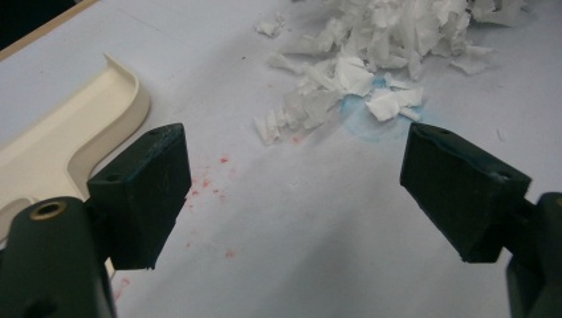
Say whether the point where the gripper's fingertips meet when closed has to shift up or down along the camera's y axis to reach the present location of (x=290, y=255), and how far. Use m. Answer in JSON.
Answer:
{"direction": "down", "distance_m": 0.051}

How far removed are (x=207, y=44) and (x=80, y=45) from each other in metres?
0.165

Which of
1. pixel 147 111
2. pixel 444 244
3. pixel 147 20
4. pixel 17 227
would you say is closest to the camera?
pixel 17 227

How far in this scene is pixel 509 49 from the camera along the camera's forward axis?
0.175 metres

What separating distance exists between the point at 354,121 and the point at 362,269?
0.278 ft

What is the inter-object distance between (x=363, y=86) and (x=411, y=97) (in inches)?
1.18

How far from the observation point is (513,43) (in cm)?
17.7

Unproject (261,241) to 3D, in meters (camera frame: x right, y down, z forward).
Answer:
(-0.010, 0.042, 0.145)

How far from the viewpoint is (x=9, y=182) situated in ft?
0.693

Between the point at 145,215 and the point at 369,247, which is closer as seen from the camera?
the point at 145,215

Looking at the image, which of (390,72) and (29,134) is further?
(29,134)

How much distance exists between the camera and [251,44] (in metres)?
0.238

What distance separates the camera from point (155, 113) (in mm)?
217

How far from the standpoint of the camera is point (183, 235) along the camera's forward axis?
157 millimetres

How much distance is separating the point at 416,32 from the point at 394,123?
0.243 feet

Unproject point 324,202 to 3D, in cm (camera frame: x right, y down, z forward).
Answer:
(2.2, 2.2, 14.9)

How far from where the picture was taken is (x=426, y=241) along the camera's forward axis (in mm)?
128

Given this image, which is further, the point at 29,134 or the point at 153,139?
the point at 29,134

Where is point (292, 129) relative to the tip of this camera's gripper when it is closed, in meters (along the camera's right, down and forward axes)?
(0.002, -0.014, 0.071)

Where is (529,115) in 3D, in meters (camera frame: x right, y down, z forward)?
(0.130, -0.023, 0.149)

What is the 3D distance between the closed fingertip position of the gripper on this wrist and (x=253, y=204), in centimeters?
6.1

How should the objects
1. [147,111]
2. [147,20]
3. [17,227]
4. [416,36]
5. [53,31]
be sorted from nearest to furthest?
[17,227]
[416,36]
[147,111]
[147,20]
[53,31]

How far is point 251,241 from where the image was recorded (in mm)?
146

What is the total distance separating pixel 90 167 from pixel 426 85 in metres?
0.224

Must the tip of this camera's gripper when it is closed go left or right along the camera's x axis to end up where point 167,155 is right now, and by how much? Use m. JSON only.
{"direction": "left", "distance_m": 0.040}

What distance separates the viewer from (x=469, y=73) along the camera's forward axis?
17.2 centimetres

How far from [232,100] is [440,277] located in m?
0.162
